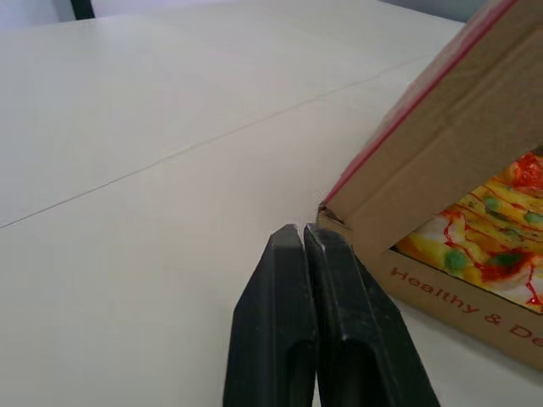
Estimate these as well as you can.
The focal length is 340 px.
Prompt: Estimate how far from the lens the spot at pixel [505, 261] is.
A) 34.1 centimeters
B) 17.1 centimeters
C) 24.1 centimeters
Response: B

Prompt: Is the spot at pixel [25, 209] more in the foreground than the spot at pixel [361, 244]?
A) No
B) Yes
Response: A

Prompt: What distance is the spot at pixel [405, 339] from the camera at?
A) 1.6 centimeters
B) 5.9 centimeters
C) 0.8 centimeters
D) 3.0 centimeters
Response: B

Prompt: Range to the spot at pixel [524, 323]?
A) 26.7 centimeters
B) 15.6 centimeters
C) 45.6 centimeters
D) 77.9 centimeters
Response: B

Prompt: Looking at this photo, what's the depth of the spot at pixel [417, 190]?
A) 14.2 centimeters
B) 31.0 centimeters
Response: A

